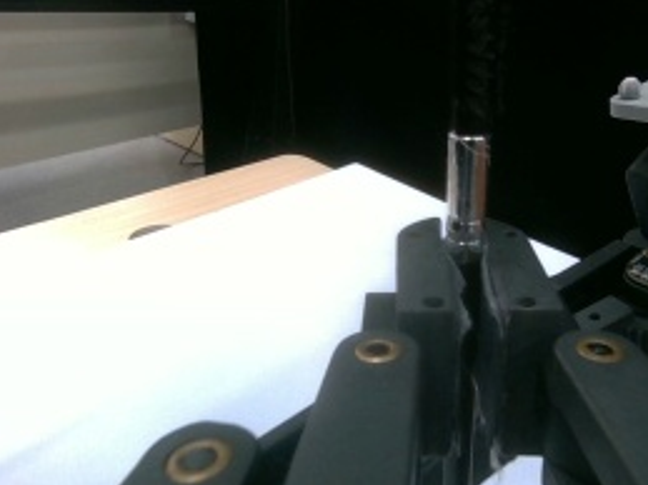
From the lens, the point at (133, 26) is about 157.2 centimeters away.
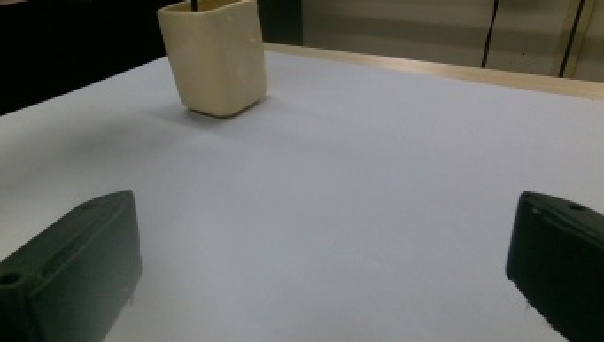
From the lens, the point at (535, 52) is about 131.9 centimeters away.
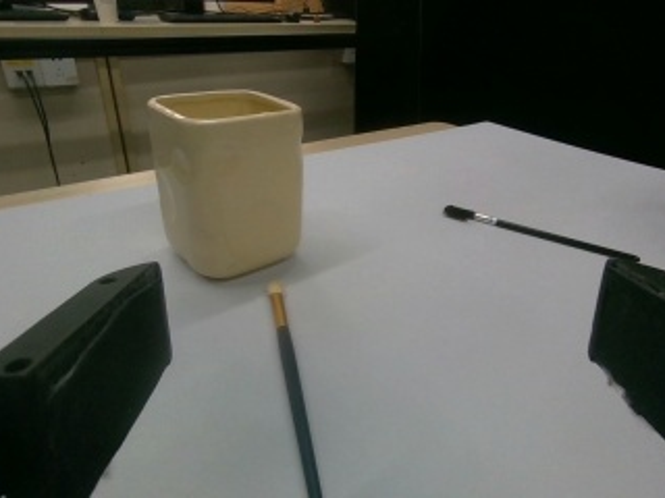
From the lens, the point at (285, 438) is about 20.0 centimeters away.
